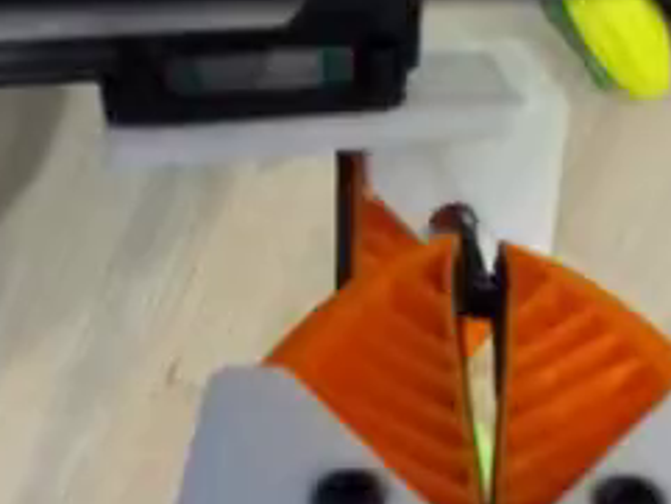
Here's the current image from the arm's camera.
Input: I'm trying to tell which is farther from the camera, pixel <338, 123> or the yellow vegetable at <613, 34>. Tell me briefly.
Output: Looks like the yellow vegetable at <613, 34>.
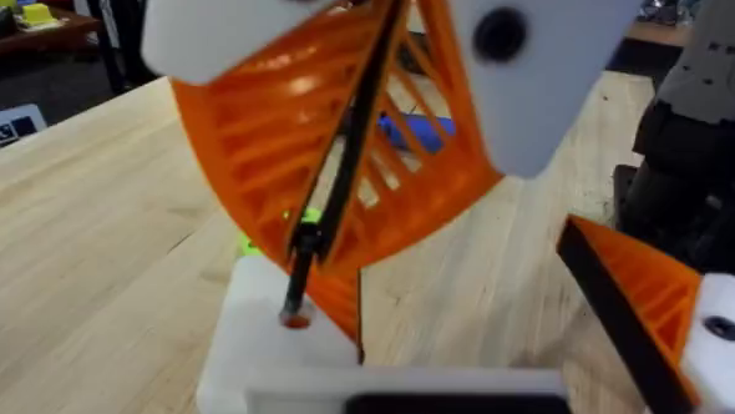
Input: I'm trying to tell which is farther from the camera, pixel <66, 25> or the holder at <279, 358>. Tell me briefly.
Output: Looks like pixel <66, 25>.
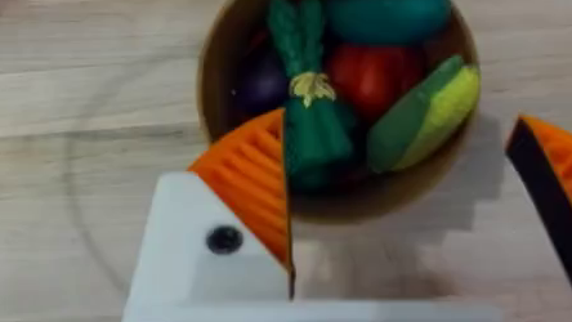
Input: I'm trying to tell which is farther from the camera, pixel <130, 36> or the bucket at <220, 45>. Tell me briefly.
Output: Looks like pixel <130, 36>.
